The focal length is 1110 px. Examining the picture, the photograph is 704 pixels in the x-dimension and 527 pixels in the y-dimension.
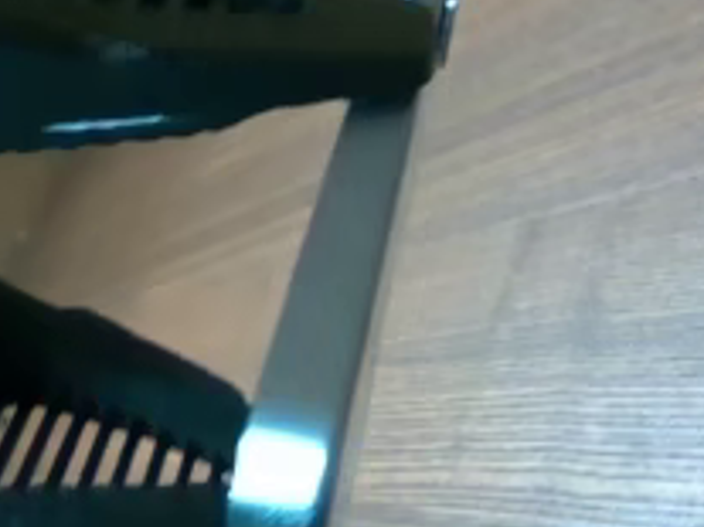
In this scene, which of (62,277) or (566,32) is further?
(62,277)

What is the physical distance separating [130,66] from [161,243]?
53.7 centimetres

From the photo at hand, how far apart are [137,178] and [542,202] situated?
1.377ft

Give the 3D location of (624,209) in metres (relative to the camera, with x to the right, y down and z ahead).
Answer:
(0.081, -0.017, 0.339)

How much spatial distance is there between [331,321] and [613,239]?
25.7 cm

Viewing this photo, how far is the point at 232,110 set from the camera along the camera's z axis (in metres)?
0.112

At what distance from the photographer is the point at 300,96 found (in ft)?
0.375

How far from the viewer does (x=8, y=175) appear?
90.0 centimetres

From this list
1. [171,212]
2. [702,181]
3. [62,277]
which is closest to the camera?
[702,181]

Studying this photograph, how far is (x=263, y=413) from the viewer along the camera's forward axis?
82 mm

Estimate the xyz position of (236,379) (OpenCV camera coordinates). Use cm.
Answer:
(-5.1, 5.0, 47.9)

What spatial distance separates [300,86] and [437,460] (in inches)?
9.75

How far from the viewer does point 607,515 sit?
285mm

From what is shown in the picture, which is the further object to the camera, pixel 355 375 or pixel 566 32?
pixel 566 32

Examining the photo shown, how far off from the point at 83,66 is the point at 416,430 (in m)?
0.273

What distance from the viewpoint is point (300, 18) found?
0.118m

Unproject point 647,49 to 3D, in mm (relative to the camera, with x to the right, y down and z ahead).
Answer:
(96, -71, 371)

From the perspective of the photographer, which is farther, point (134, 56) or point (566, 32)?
point (566, 32)

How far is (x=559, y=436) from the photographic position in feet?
1.021

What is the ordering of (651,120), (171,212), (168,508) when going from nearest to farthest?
(168,508)
(651,120)
(171,212)

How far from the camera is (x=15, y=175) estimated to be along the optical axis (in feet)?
2.963

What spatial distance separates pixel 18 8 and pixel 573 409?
0.782 feet

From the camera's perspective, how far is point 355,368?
8.7 centimetres
